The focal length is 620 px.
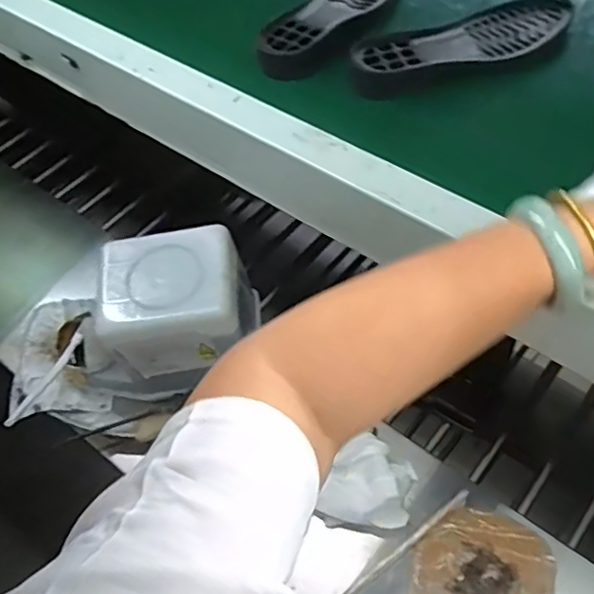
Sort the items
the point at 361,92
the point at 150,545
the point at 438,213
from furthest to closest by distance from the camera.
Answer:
the point at 361,92 > the point at 438,213 > the point at 150,545

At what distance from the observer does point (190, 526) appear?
0.799 ft

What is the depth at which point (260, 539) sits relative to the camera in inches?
9.96

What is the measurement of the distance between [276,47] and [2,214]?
3.208ft

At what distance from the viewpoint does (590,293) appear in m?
0.350

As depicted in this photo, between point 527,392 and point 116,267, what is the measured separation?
0.512 m

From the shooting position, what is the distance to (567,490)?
0.702 m

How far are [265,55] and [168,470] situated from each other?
479 millimetres

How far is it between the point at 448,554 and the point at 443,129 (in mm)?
442

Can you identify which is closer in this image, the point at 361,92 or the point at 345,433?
the point at 345,433

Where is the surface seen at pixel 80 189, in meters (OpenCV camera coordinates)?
(-0.473, -0.232, 1.411)

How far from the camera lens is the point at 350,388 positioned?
12.73 inches

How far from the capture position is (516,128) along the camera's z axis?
61.6 centimetres

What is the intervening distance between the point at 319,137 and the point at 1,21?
1.758 feet

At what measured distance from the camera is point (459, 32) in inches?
24.23

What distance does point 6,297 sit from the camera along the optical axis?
1.578 m

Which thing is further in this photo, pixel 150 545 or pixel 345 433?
pixel 345 433

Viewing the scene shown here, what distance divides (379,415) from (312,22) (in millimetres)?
448

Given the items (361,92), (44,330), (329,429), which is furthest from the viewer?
(44,330)

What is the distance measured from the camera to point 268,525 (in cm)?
26.0

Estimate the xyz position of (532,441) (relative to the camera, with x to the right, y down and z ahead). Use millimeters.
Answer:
(290, 178, 733)

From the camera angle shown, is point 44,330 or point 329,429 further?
point 44,330

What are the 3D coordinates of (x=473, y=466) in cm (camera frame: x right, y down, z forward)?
(22.0, 21.1, 74.7)
